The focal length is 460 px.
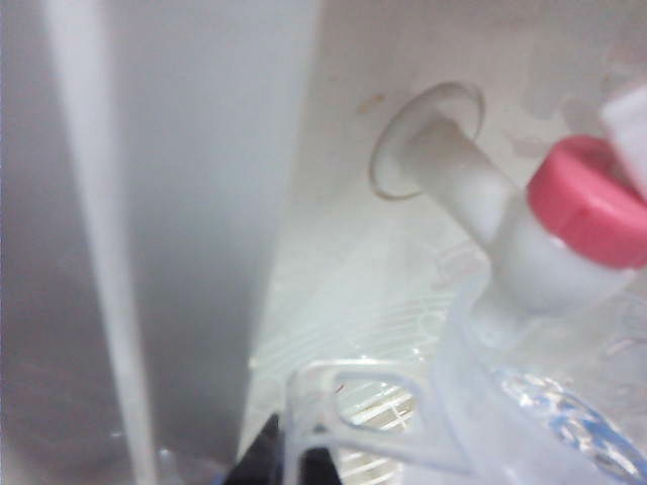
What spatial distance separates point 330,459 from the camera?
0.271 ft

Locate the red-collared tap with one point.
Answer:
(581, 202)

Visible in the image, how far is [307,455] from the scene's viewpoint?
0.082 m

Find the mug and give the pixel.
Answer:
(547, 413)
